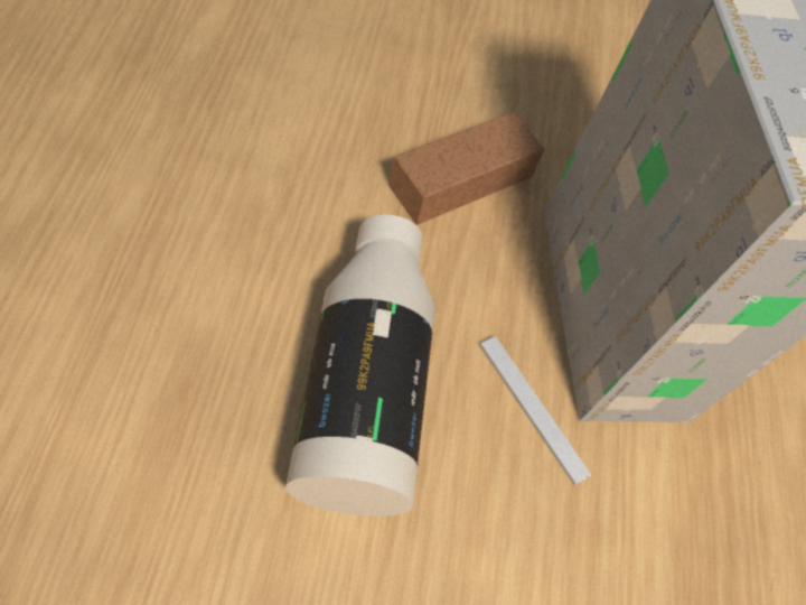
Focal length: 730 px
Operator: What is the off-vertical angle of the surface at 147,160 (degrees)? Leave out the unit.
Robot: 90
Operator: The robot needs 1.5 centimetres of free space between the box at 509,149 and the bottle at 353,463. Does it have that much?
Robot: yes
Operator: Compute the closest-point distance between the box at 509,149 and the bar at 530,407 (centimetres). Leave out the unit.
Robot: 7.3
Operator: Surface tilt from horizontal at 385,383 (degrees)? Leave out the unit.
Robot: 14
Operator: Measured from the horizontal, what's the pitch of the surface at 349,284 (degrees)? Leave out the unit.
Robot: 36
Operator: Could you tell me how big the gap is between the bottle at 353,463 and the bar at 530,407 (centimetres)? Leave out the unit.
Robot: 3.1
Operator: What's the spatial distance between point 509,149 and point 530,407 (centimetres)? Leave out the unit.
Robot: 13.7
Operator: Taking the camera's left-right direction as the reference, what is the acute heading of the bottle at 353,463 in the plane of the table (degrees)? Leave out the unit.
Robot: 83
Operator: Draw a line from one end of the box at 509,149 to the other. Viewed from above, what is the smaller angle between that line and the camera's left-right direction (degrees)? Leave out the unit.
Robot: 31
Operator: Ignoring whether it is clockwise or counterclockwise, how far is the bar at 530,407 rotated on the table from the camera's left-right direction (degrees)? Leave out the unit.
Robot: 59
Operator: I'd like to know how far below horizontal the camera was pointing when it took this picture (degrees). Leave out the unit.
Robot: 59
